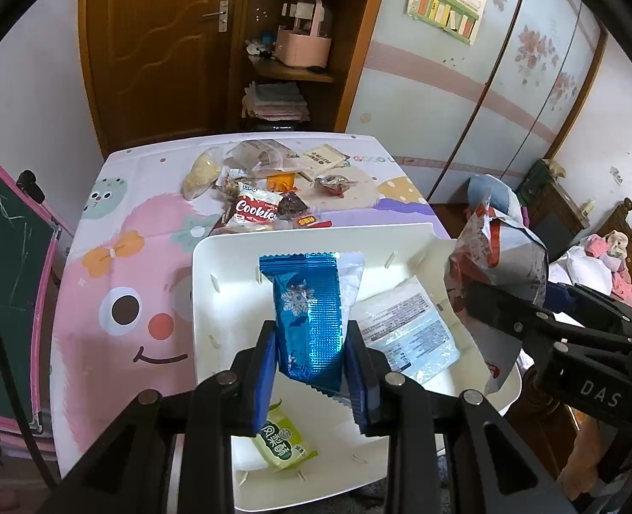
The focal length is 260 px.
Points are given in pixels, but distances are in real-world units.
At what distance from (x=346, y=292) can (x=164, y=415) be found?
8.5 cm

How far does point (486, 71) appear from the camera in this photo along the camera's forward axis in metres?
0.841

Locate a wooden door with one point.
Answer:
(158, 50)

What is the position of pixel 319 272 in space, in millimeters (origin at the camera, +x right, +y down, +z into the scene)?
(1, 7, 112)

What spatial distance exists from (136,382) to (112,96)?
1.571m

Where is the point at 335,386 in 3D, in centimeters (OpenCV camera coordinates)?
(0.8, 5.3, 9.8)

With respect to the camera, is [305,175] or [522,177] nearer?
[305,175]

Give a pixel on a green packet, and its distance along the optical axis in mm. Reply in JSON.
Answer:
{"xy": [286, 444], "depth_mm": 201}

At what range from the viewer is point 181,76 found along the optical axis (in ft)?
3.416

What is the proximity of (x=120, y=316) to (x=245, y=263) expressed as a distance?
0.179 meters

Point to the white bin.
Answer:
(205, 298)

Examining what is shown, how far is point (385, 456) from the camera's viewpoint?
7.45 inches

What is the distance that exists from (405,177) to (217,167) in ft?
1.282

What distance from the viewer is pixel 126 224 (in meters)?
0.333

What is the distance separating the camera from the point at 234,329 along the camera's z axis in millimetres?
277

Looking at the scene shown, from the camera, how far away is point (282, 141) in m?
0.532

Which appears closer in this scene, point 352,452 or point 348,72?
point 352,452

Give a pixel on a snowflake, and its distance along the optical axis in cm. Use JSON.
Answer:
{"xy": [308, 315], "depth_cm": 10.7}

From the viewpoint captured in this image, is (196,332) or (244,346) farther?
(244,346)

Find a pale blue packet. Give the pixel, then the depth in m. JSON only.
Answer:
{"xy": [410, 337], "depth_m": 0.282}

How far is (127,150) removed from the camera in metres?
0.444

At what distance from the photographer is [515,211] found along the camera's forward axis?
4.129 ft

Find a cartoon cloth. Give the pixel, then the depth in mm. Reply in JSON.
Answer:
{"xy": [128, 281], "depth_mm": 282}
